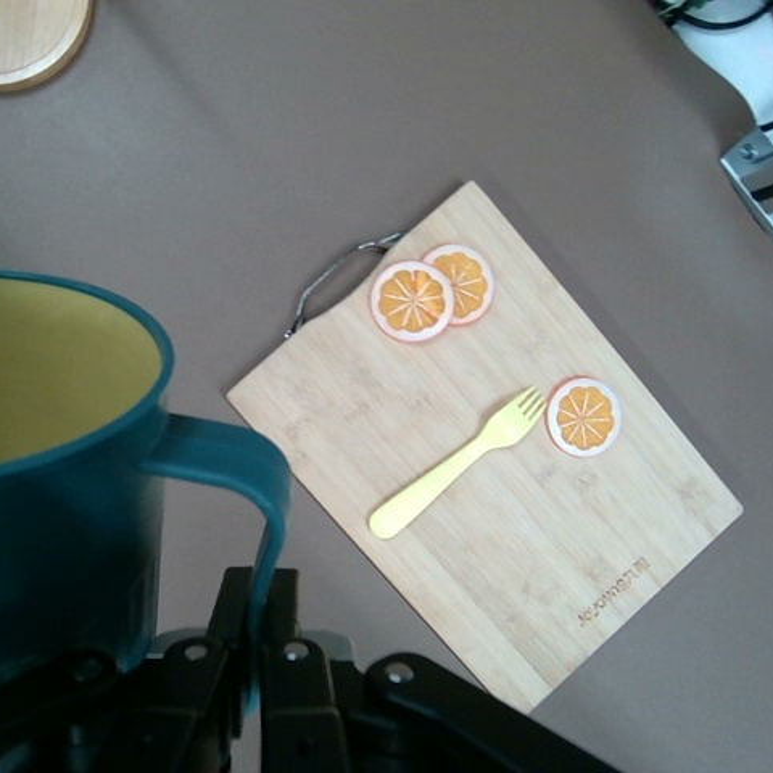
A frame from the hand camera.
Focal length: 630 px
[request] Could you tell me the width of the cutting board at <546, 546>?
[reply] 32.4 cm
